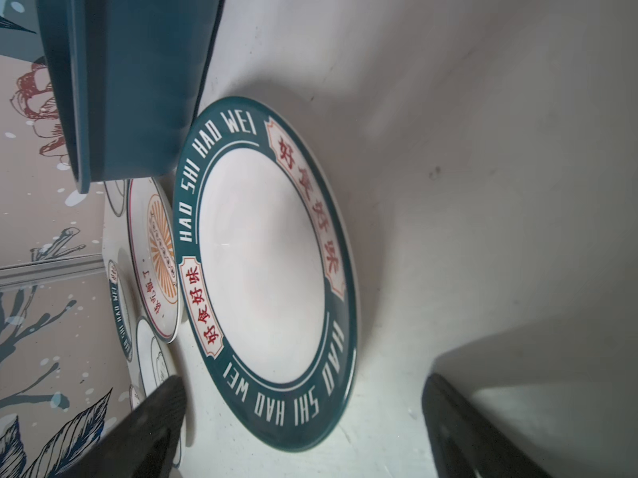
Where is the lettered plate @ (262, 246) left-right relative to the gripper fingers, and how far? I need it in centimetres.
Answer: left 2.3
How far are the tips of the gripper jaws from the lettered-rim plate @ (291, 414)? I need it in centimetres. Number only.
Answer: 6.3
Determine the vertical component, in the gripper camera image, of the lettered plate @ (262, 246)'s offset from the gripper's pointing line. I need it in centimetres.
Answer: up 0.9
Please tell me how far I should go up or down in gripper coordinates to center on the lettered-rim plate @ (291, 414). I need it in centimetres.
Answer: down 5.7
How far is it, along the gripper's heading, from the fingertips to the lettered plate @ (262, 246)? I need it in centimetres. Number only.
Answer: 8.1
